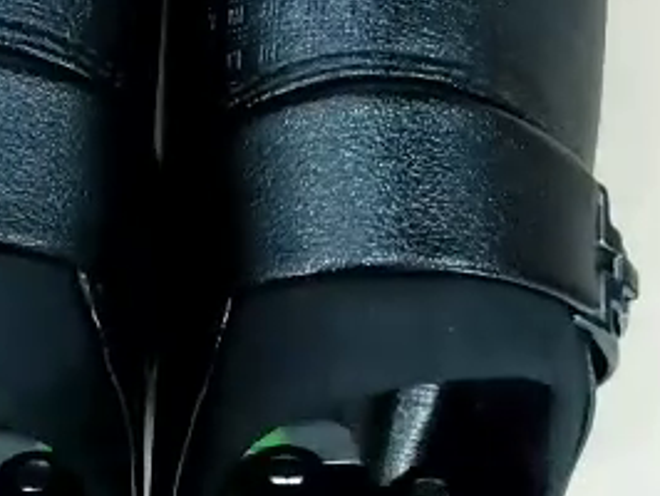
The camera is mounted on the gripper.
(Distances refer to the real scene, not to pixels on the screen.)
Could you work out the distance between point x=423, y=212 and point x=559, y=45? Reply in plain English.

Just about 4.1 cm.

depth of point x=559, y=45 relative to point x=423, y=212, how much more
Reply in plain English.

Point x=559, y=45 is 2.1 cm farther back.

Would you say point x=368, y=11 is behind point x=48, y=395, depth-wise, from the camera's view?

yes

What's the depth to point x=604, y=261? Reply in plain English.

Its depth is about 12.8 cm.

